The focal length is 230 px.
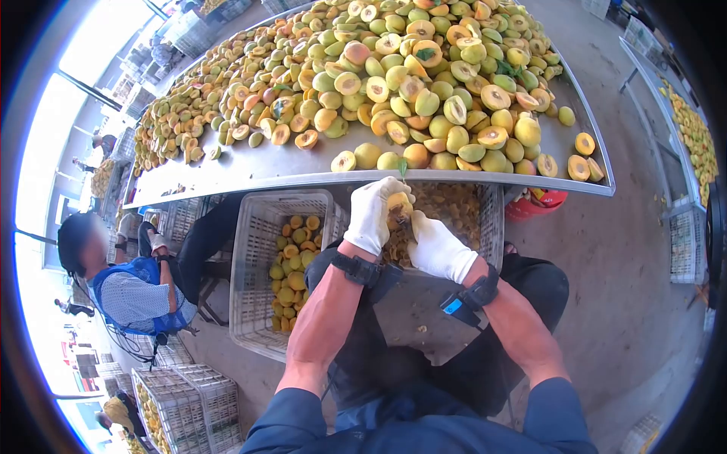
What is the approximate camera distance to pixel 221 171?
24.02 inches

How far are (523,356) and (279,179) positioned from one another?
0.602 meters

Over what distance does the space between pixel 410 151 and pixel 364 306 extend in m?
0.311

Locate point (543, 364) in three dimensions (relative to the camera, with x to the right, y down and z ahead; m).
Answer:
(0.247, 0.186, 0.225)

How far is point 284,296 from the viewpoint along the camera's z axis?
784 millimetres

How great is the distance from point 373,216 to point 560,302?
348 mm

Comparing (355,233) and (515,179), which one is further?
(515,179)

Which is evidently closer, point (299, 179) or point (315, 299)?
point (315, 299)

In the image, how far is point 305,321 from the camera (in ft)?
1.049

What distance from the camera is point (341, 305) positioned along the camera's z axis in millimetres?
330

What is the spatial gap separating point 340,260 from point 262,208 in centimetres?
60.0

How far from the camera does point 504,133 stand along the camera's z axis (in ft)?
1.198

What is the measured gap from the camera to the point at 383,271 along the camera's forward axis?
0.357m

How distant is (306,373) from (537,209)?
2.372 feet

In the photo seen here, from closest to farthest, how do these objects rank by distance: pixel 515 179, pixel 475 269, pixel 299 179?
pixel 475 269 < pixel 515 179 < pixel 299 179

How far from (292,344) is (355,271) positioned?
152 millimetres

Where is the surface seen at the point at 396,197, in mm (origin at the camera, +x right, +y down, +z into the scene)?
(40, -58, 361)

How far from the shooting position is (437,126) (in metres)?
0.423

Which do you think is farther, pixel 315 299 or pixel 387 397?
pixel 387 397

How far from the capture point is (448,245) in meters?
0.320

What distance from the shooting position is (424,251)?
337 mm

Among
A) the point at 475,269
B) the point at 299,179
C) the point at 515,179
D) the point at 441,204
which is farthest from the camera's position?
the point at 441,204

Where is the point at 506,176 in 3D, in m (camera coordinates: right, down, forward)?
(0.258, -0.109, 0.379)
